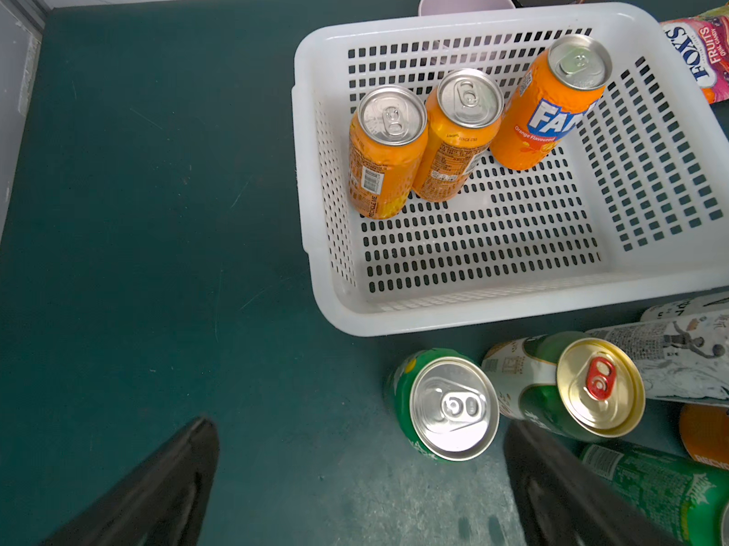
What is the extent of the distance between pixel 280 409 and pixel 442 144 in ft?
0.868

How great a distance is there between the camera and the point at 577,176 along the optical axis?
355mm

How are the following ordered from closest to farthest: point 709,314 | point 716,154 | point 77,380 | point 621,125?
point 709,314
point 716,154
point 77,380
point 621,125

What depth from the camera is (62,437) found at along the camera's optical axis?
0.913 feet

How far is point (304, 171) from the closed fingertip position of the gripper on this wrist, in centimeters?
19.0

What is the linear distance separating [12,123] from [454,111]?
1.781ft

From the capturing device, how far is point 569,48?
0.256 metres

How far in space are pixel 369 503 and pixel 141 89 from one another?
20.04 inches

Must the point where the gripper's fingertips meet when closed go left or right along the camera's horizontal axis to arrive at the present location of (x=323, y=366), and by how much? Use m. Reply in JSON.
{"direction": "left", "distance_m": 0.039}

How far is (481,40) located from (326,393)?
355 millimetres

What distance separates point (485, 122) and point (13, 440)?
48.3cm

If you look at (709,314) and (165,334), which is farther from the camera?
(165,334)

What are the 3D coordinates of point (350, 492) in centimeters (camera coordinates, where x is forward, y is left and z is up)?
(27.4, 1.2, -18.0)

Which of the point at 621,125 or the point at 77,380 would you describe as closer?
the point at 77,380

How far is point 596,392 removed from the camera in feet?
0.631

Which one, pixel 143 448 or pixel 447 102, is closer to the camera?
pixel 447 102

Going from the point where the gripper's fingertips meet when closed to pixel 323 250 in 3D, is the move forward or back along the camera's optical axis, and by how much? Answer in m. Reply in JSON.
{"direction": "forward", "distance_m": 0.123}

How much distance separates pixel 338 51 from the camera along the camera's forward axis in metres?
0.284

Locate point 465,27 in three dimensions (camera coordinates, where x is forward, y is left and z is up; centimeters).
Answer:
(28.5, -9.6, 21.8)

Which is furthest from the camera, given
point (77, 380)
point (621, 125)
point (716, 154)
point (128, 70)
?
point (128, 70)

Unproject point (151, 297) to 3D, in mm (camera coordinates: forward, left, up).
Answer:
(313, 218, -23)

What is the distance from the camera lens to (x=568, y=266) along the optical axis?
327 millimetres

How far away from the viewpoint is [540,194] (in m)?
0.356

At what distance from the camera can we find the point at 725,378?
0.183 metres

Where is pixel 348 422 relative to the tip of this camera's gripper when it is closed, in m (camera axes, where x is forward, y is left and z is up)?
(0.192, 0.014, -0.082)

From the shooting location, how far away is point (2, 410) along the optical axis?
282 millimetres

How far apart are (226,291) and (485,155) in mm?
325
